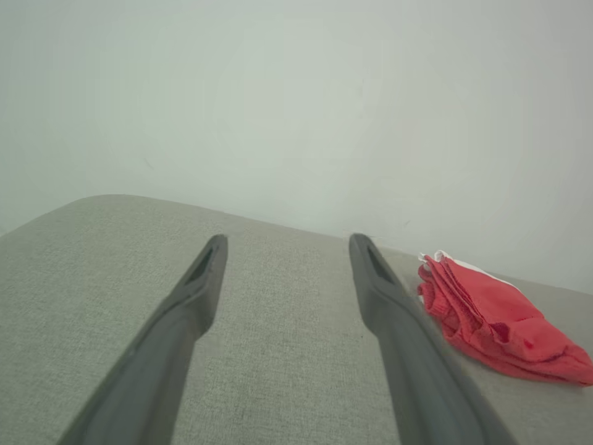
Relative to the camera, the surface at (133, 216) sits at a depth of 42.7cm.
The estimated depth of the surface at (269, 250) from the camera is 41.0cm.
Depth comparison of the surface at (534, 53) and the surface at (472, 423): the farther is the surface at (534, 53).
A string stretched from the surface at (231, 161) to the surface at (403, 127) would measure 35.5cm.
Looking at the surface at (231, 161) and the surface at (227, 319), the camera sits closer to the surface at (227, 319).
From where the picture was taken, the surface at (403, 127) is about 61.0cm away.
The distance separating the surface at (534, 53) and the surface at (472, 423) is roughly 73.5cm.
